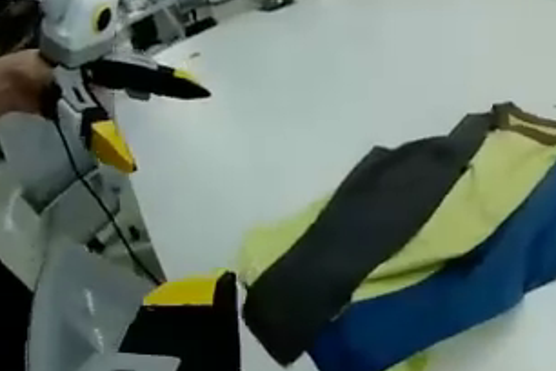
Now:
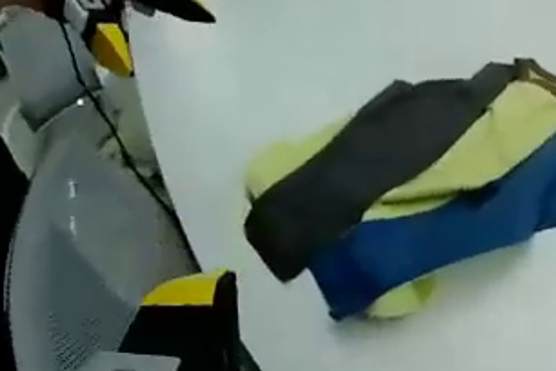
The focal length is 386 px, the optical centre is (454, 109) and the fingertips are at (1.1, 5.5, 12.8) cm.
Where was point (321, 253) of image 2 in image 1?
[316, 336]
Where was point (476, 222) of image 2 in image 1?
[466, 290]
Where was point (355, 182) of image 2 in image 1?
[342, 261]
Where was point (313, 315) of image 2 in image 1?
out of view
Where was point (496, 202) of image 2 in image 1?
[485, 267]
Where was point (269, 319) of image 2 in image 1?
out of view
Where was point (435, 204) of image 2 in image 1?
[422, 276]
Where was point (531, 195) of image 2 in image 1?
[519, 254]
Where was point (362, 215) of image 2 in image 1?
[352, 295]
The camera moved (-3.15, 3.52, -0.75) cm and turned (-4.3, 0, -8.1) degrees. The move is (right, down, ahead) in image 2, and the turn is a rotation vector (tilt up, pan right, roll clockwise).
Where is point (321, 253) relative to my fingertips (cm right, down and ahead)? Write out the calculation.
Match in image 1: (316, 336)
Lens distortion: too large to triangulate
Estimated depth ≈ 30.8 cm
Right of the camera ≈ -11.7 cm
Down from the camera ≈ 12.7 cm
Offset = (right, down, depth) − fingertips = (-11.7, 12.7, 30.8) − (1.1, 5.5, 12.8) = (-12.8, 7.2, 18.0) cm
If I closed now, would that point be between the fingertips? no
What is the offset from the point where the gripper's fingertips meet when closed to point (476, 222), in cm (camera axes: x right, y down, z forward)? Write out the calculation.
Match in image 1: (466, 290)
Lens distortion: too large to triangulate
Estimated depth ≈ 31.1 cm
Right of the camera ≈ 1.9 cm
Down from the camera ≈ 9.5 cm
Offset = (right, down, depth) − fingertips = (1.9, 9.5, 31.1) − (1.1, 5.5, 12.8) = (0.8, 4.0, 18.3) cm
If I closed now, would that point be between the fingertips? no
